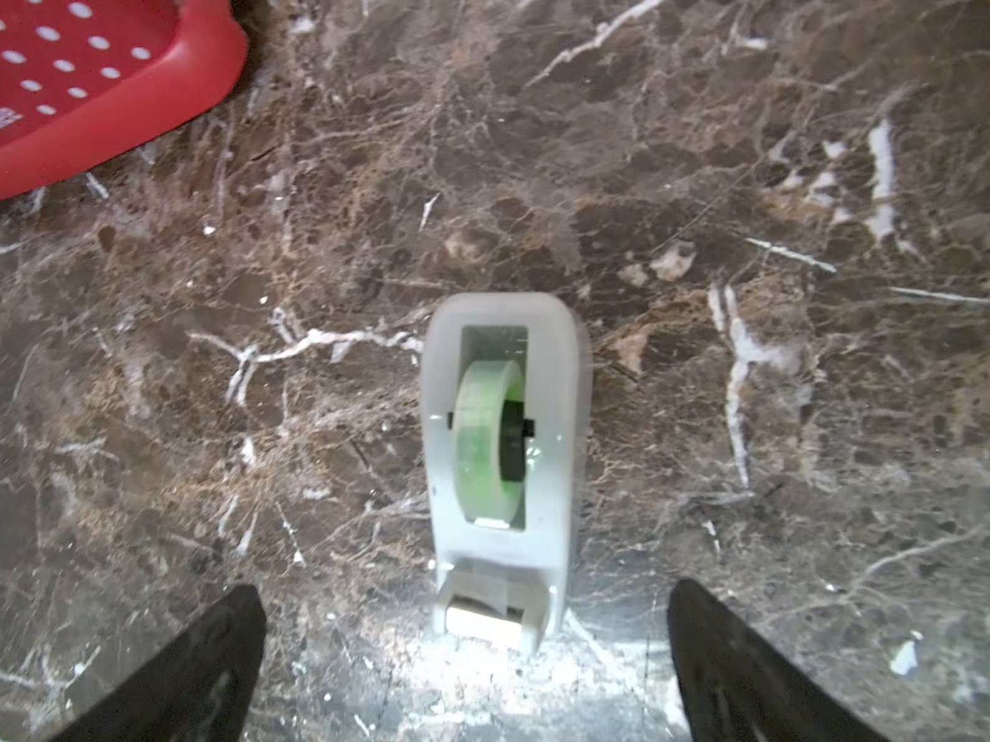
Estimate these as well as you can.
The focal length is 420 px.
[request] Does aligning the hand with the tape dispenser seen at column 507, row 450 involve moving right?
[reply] yes
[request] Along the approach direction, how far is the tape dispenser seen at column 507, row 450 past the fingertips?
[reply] Close to 4.3 cm.
